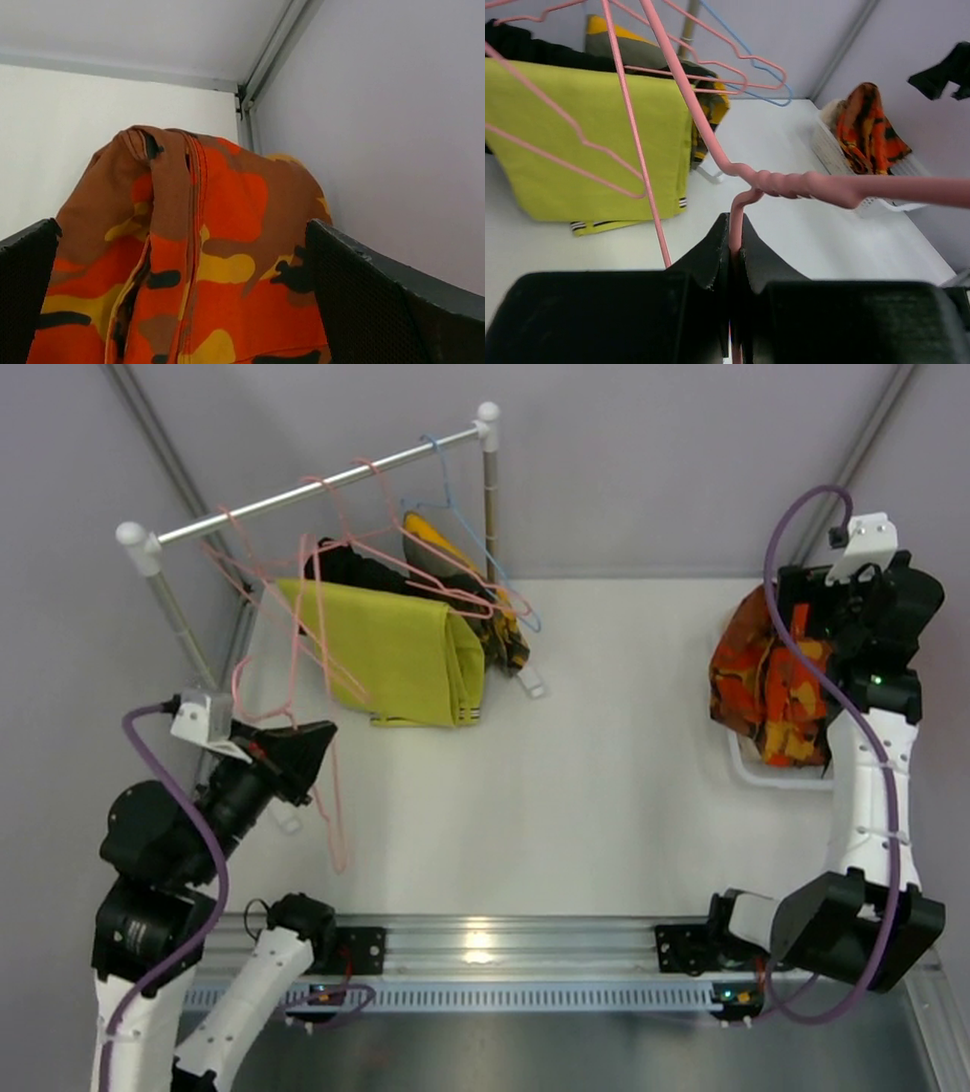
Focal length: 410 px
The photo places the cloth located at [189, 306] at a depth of 11.9 inches.
